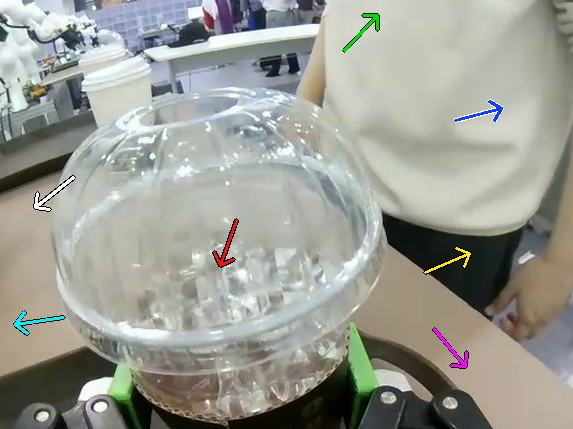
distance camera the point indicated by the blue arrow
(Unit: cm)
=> 35.8 centimetres.
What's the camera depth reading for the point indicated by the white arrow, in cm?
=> 50.1 centimetres.
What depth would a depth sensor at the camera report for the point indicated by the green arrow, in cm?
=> 38.4 centimetres.
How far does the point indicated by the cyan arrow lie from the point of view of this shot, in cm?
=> 30.0 centimetres.
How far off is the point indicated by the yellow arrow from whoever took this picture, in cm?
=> 48.5 centimetres.
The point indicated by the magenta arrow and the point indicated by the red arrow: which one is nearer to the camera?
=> The point indicated by the red arrow.
